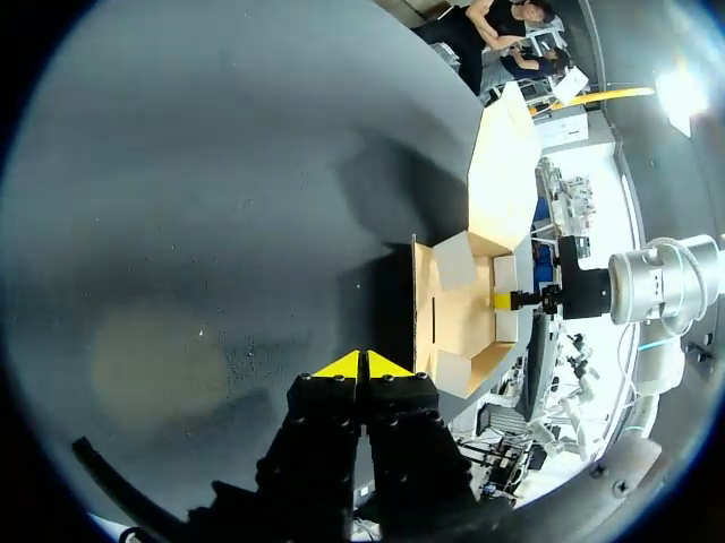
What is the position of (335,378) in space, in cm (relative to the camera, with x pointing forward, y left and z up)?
(8.2, 1.1, -4.2)

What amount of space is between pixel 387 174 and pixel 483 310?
0.726 ft

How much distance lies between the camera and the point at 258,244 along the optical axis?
11.7 centimetres

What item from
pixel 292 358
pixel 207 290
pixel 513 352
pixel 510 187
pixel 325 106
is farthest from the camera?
pixel 513 352

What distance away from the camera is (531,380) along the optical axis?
99.8 cm

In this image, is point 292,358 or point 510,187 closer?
point 292,358

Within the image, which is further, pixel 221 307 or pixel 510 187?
pixel 510 187

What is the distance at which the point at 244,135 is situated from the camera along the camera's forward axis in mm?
112

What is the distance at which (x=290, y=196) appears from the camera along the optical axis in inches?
5.16

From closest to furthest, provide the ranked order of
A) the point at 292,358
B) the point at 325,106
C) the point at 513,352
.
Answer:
the point at 292,358 < the point at 325,106 < the point at 513,352

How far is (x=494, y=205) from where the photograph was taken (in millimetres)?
202

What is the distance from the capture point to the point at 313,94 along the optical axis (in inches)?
5.72

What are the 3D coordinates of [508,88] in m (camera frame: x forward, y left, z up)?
(0.150, -0.137, 0.169)

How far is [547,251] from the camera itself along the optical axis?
338.1 cm

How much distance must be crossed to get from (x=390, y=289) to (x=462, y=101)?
0.446m

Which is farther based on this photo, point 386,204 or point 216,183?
point 386,204

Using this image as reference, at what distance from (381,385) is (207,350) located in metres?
0.083

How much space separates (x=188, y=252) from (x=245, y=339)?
0.052 meters

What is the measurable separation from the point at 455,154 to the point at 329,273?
0.264 meters

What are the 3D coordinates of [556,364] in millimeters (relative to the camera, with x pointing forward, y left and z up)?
(3008, -3485, -1805)

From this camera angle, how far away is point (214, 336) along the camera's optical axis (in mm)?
96

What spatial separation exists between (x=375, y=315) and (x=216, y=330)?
0.345 feet

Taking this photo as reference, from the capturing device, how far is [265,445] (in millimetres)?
101
